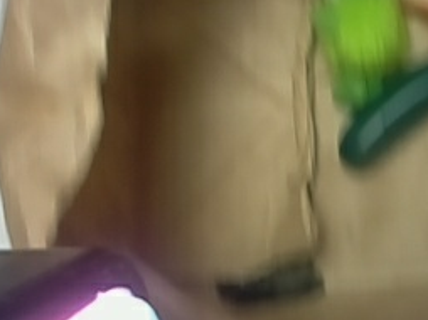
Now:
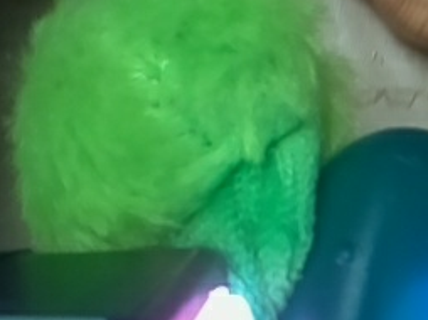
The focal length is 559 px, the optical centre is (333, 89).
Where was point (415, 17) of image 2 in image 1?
out of view
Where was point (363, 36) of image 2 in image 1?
[427, 32]
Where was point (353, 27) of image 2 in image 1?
[422, 26]
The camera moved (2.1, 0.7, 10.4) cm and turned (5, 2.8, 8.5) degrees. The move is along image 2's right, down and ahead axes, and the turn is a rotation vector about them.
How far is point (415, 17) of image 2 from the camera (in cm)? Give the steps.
Same point in image 1: out of view, so can't triangulate
Depth by eye ≈ 15.7 cm
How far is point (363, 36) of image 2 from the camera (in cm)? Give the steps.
Same point in image 1: (427, 32)
Lens distortion: small
Corrected for the turn = (427, 32) rotated by (-5, -2.8, -8.5) degrees = (393, 70)
Disparity in y = 70 - 36 = 34 px
Pixels from centre = 70 - 89 = -19 px
Depth = (focal length * move down - pixels from centre * move ahead) / disparity = (559 * 0.7 - (-19) * 10.4) / 34 = (391.3 - (-197.6)) / 34 = 588.9 / 34 = 17.3 cm
